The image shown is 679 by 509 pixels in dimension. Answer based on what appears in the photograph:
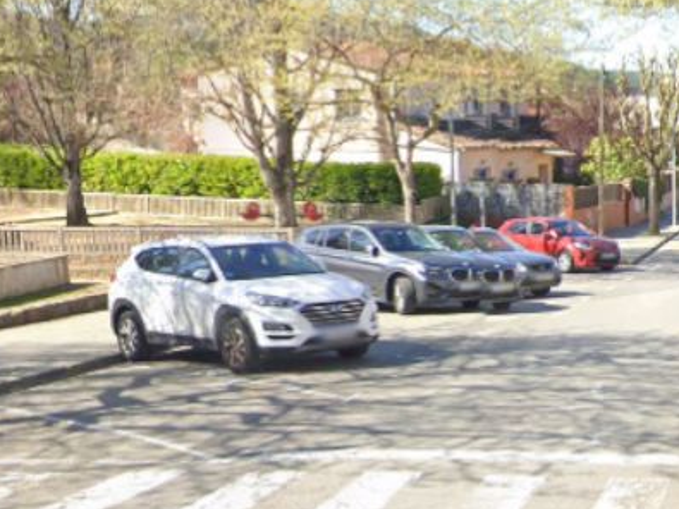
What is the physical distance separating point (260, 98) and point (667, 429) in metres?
23.6

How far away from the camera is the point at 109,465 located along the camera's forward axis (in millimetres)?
12188

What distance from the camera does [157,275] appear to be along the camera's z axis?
61.9 ft

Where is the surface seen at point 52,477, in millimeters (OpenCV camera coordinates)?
(-2293, 1799, 11743)

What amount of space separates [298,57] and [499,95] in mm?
7251

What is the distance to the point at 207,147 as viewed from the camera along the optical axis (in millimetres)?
60824

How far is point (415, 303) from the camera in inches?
980

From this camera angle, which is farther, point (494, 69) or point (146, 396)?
point (494, 69)

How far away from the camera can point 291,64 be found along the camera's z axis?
3590cm

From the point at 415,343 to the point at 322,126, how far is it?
62.6 ft

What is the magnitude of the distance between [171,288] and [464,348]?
4113 mm

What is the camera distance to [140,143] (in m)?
61.4

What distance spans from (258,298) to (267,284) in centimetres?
51

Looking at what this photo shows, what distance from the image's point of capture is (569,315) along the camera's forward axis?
24.8m

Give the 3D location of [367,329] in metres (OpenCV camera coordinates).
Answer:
(0.35, 0.93, 17.82)

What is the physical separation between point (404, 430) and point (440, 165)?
4362cm

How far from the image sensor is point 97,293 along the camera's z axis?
27135 mm

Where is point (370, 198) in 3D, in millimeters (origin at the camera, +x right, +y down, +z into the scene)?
(1111, -1889, 50009)

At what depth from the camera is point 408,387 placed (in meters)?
16.0
